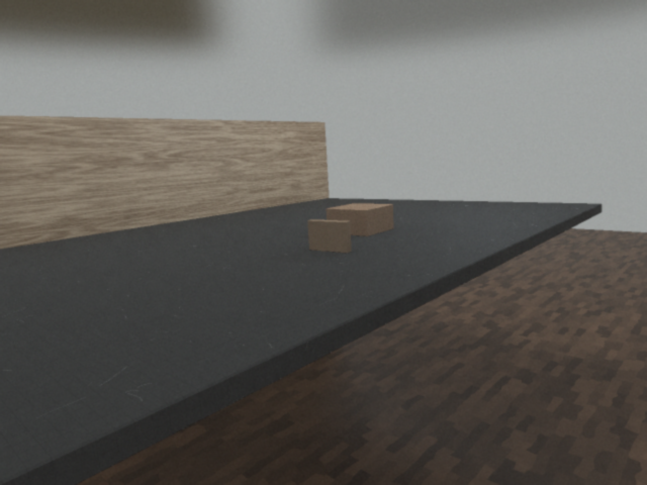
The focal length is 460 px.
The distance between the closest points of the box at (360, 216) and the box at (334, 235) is 16.8 cm.
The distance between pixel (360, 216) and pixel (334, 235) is 19.1 cm.
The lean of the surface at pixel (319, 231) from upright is 0°.
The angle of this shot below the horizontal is 10°.
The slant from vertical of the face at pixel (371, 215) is 0°.
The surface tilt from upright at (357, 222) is 0°.
